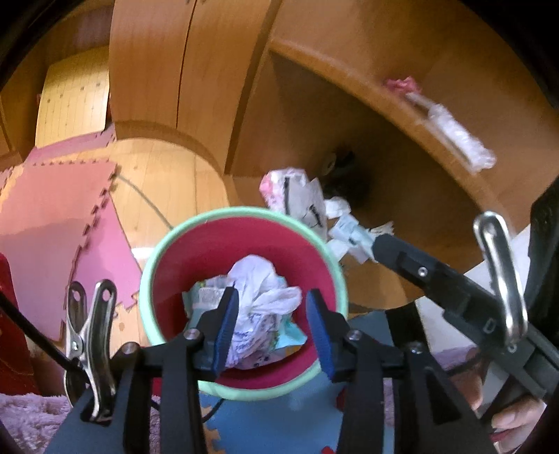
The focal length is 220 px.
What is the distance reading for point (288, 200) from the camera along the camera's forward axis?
1.423 ft

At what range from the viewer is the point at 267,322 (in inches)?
9.71

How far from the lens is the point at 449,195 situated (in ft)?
1.079

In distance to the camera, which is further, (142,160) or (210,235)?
(142,160)

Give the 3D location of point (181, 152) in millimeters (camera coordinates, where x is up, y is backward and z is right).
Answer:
(298, -674, -311)

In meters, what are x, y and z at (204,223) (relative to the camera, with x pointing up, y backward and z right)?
(0.017, -0.274, -0.085)

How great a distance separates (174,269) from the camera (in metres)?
0.270

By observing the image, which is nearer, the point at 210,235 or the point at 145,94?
the point at 210,235

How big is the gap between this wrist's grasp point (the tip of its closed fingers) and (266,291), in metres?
0.130

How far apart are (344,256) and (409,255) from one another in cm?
38.1

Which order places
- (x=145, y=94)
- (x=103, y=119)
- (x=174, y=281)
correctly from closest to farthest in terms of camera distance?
(x=174, y=281) → (x=145, y=94) → (x=103, y=119)

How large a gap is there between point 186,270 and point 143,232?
0.269 metres

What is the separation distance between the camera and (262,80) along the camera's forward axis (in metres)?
0.303

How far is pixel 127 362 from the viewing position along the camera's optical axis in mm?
59

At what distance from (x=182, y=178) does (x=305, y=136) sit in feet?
1.306

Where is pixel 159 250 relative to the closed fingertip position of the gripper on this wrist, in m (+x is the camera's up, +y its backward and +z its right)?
(0.019, -0.087, -0.123)

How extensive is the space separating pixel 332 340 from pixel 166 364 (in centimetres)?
6.7

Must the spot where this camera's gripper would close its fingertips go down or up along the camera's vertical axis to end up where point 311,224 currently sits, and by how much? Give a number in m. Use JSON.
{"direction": "up", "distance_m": 0.058}

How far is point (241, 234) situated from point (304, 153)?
0.286 m

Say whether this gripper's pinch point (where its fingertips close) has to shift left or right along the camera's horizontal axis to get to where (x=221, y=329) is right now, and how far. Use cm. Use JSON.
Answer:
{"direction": "left", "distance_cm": 2.1}

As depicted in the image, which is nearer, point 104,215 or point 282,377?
point 282,377

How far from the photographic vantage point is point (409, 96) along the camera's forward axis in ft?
0.892

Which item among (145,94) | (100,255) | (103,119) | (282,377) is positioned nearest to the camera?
(282,377)

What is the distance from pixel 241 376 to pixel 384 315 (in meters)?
0.507

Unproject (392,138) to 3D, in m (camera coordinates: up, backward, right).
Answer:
(0.255, -0.444, 0.324)

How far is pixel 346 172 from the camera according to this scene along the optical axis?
19.29 inches

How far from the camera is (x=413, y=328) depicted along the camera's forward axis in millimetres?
453
